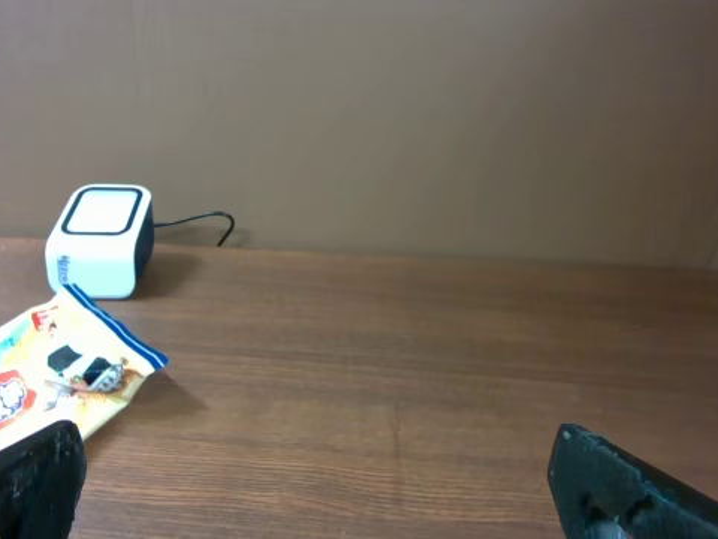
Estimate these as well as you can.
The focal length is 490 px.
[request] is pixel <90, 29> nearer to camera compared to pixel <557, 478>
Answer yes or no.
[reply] no
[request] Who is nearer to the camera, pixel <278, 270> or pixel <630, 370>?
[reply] Checking pixel <278, 270> against pixel <630, 370>, the one with less depth is pixel <630, 370>.
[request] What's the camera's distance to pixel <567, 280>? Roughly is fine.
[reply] By my estimate, pixel <567, 280> is 612 mm from the camera.
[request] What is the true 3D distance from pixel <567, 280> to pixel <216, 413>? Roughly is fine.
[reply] The segment joining pixel <567, 280> and pixel <216, 413> has a length of 453 mm.
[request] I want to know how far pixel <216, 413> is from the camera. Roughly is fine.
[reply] The camera is separated from pixel <216, 413> by 351 mm.
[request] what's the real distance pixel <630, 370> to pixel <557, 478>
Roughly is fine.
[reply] The 3D distance between pixel <630, 370> and pixel <557, 478> comes to 414 mm.
